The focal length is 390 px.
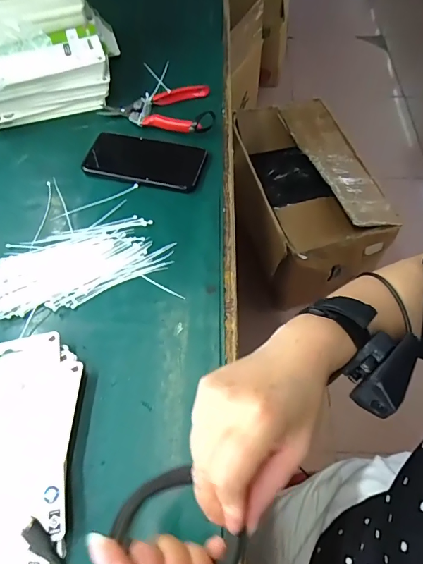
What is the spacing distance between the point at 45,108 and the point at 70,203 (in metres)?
0.180

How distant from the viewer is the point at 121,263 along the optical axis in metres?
0.444

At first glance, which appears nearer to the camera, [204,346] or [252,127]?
[204,346]

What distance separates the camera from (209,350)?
1.286 ft

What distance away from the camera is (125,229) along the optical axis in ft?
1.544

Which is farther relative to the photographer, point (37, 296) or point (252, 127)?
point (252, 127)

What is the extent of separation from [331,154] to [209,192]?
31.63 inches

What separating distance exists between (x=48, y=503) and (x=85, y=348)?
140 millimetres

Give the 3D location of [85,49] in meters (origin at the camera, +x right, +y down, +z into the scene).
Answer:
(-0.176, -0.325, 0.547)

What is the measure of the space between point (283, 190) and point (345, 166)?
0.216 metres

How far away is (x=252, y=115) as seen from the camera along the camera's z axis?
1233 mm

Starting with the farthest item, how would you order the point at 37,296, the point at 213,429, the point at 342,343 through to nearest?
the point at 37,296 → the point at 342,343 → the point at 213,429

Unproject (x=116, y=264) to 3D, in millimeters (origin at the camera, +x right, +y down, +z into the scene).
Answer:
(-108, -20, 443)

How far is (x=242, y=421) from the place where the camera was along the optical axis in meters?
0.224

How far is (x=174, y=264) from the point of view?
0.441 m

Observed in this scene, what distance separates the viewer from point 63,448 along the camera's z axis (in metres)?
0.343

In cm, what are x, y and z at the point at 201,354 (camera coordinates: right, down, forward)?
(-0.9, 7.2, 38.9)

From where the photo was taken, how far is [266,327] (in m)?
1.225

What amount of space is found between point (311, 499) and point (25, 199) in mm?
531

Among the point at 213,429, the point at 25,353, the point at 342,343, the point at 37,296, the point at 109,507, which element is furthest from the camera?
the point at 37,296

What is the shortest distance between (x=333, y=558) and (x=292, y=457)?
0.742 ft

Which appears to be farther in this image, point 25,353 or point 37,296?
point 37,296

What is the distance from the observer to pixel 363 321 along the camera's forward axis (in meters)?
0.290
